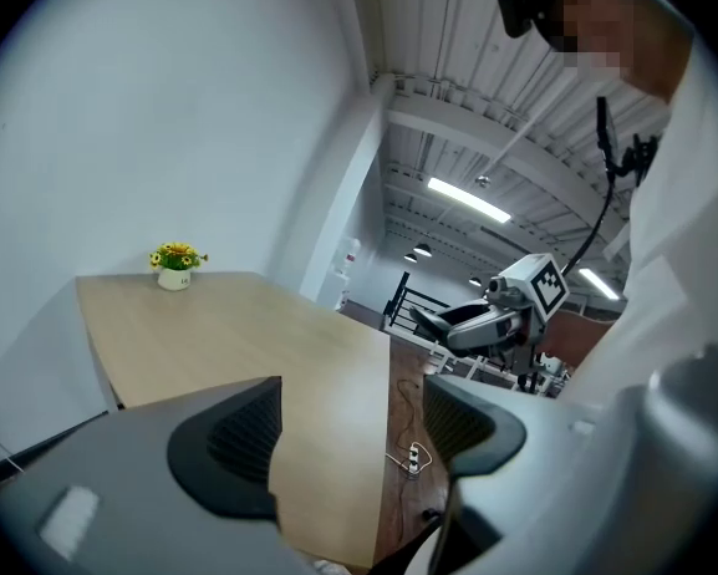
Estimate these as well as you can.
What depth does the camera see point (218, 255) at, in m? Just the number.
0.857
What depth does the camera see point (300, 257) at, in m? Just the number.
1.504
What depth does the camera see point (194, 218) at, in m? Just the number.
0.641
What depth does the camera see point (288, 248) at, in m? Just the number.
1.499
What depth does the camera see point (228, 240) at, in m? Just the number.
0.891
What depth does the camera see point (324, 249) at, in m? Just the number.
1.684
